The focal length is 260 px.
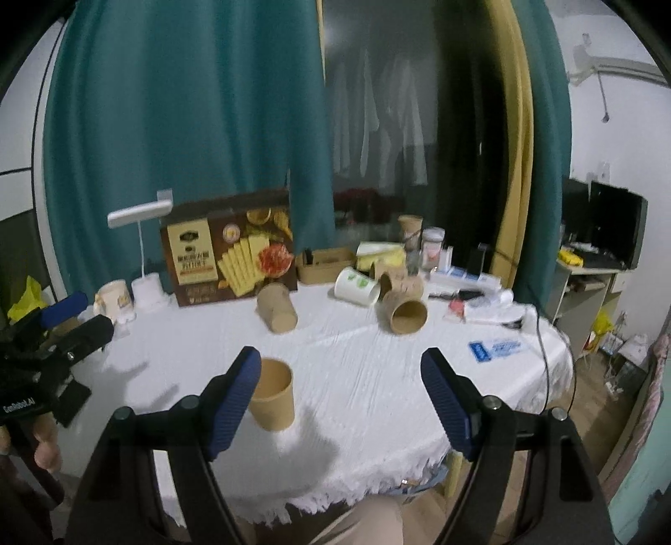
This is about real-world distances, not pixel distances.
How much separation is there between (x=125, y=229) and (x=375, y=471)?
0.842 meters

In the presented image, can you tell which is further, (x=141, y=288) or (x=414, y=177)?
(x=414, y=177)

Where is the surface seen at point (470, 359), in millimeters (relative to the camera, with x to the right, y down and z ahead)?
(229, 139, 394)

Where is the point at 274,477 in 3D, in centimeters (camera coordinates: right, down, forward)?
(-7.7, 23.1, 23.0)

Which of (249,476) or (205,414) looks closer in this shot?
(205,414)

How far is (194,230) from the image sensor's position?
0.542 meters

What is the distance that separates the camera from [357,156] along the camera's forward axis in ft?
4.170

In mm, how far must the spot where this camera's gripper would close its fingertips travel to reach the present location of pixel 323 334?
375

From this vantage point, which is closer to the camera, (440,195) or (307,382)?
(307,382)

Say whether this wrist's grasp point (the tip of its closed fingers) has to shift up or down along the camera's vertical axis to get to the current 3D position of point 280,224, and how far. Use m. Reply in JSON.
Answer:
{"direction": "up", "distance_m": 0.172}

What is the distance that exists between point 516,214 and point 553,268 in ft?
0.951

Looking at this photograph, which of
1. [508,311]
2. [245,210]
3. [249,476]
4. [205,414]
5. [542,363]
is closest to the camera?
[205,414]

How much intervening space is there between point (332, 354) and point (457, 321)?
0.272 metres

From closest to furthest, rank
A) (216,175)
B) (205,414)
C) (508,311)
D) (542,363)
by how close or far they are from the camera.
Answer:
(205,414) → (542,363) → (508,311) → (216,175)

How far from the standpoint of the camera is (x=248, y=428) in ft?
0.964

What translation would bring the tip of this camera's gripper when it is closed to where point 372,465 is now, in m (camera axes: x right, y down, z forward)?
(0.037, 0.184, 0.117)

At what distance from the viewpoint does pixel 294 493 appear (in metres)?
0.217

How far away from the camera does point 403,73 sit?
117.4cm

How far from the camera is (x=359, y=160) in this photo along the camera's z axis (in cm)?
129.4

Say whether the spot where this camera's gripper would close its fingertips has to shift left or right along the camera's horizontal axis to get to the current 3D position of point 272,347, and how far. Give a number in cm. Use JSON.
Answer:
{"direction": "left", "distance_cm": 12.9}

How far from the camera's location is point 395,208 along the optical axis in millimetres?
1461

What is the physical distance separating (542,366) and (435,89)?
1429mm

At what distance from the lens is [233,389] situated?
86mm

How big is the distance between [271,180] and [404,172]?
1039mm

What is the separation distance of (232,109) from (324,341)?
2.136ft

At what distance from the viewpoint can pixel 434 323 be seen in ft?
1.656

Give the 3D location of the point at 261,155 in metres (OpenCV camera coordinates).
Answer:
(-0.223, -0.353, 0.643)
